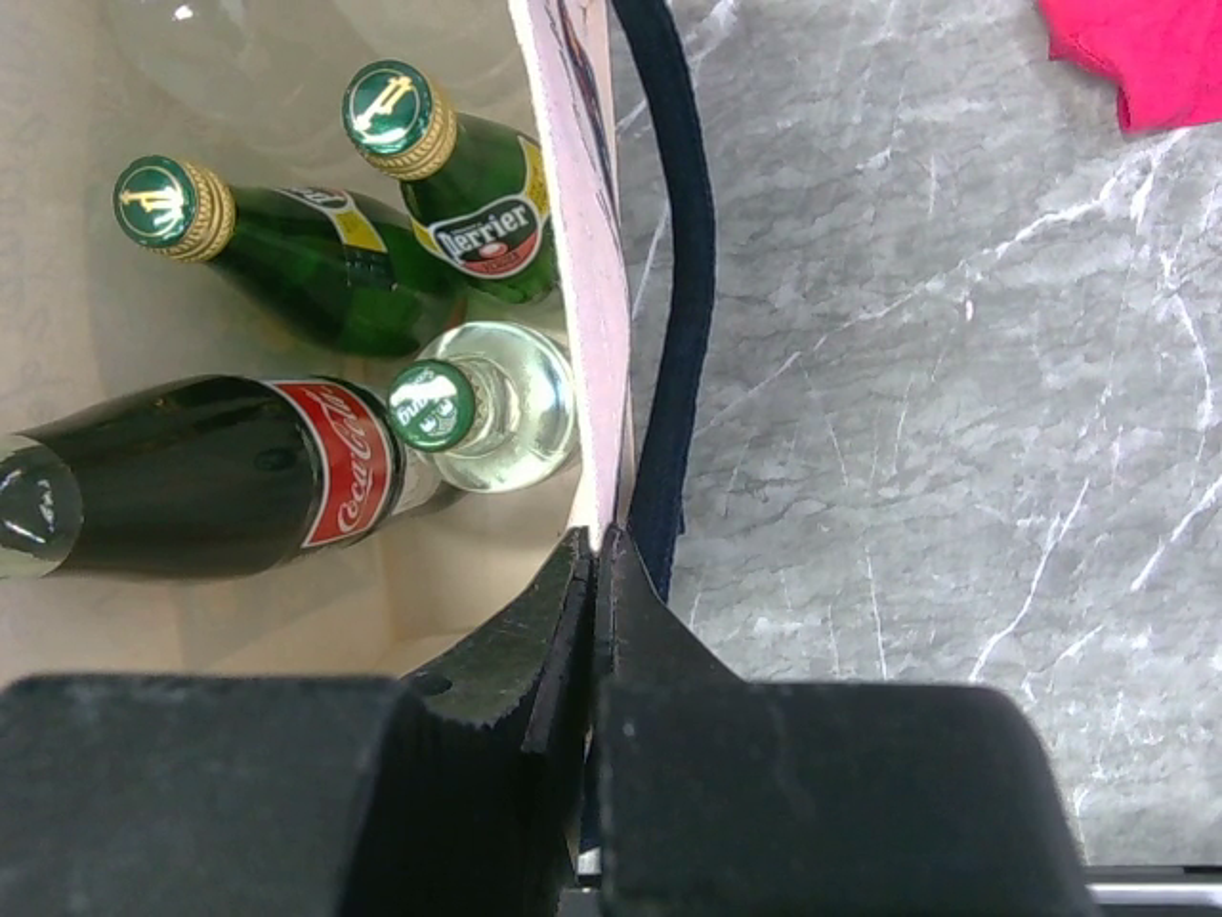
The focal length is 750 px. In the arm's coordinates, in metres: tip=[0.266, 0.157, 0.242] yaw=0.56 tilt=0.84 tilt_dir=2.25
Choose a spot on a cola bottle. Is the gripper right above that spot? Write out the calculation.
Cola bottle: pixel (210, 476)
Where the gripper would land: (678, 472)
Gap right in the picture ≈ -0.106 m
Gap up in the picture ≈ 0.011 m
Picture right, in the arm's axes = (cos(yaw), sin(yaw)) = (cos(0.56), sin(0.56)) = (0.847, 0.531)
Picture up, in the arm's axes = (-sin(yaw), cos(yaw)) = (-0.531, 0.847)
Move = gap right × picture right + gap up × picture up = -0.106 × (0.847, 0.531) + 0.011 × (-0.531, 0.847) = (-0.096, -0.047) m
New position = tip + move = (0.266, 0.157) + (-0.096, -0.047) = (0.170, 0.110) m
Length of the move = √((-0.096)² + (-0.047)²) = 0.107 m
Lined up (within 0.02 m)? 0.107 ≥ 0.02, so no
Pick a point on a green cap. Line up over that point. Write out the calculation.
Green cap: pixel (430, 392)
Where the gripper would land: (678, 472)
Gap right in the picture ≈ -0.061 m
Gap up in the picture ≈ 0.033 m
Picture right, in the arm's axes = (cos(yaw), sin(yaw)) = (cos(0.56), sin(0.56)) = (0.847, 0.531)
Picture up, in the arm's axes = (-sin(yaw), cos(yaw)) = (-0.531, 0.847)
Move = gap right × picture right + gap up × picture up = -0.061 × (0.847, 0.531) + 0.033 × (-0.531, 0.847) = (-0.069, -0.004) m
New position = tip + move = (0.266, 0.157) + (-0.069, -0.004) = (0.197, 0.153) m
Length of the move = √((-0.069)² + (-0.004)²) = 0.069 m
Lined up before moving (within 0.02 m)? 0.069 ≥ 0.02, so no
